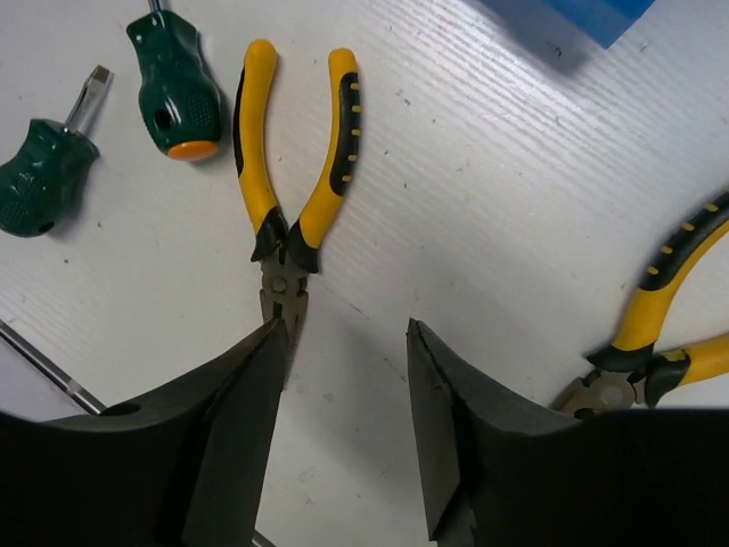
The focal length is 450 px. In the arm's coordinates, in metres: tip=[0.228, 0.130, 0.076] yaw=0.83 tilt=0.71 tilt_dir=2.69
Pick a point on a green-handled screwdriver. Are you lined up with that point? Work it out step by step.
Green-handled screwdriver: pixel (41, 181)
Spot straight below the gripper: (384, 287)
Error right in the picture ≈ -0.167 m
Error up in the picture ≈ 0.049 m
Picture right, in the arm's axes = (cos(yaw), sin(yaw)) = (cos(0.83), sin(0.83)) = (0.675, 0.738)
Picture up, in the arm's axes = (-sin(yaw), cos(yaw)) = (-0.738, 0.675)
Move = error right × picture right + error up × picture up = -0.167 × (0.675, 0.738) + 0.049 × (-0.738, 0.675) = (-0.149, -0.090) m
Goal = tip + move = (0.228, 0.130) + (-0.149, -0.090) = (0.079, 0.040) m
Length of the move = √((-0.149)² + (-0.090)²) = 0.174 m
Lined up (within 0.02 m)? 0.174 ≥ 0.02, so no
